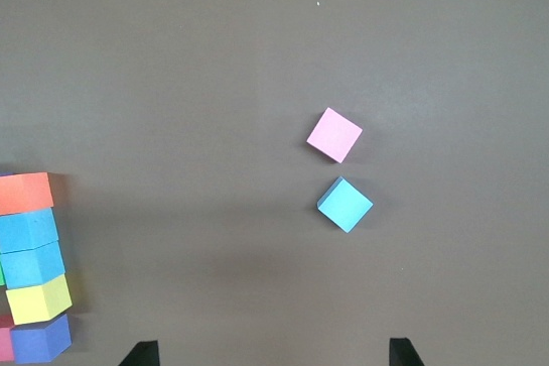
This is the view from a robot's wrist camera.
**With respect to the picture, does the orange block at pixel (x=19, y=193) head down or up to reach the yellow block at pixel (x=41, y=302)?
A: down
B: up**
A

**With the pink block at pixel (x=334, y=134) as the goal, is the required motion of the light blue block at pixel (x=39, y=265) to the left or to the right in the image?
A: left
B: right**
B

**For horizontal centring in the photo, must the orange block at pixel (x=19, y=193) travel left or right?
A: left
B: right**
B

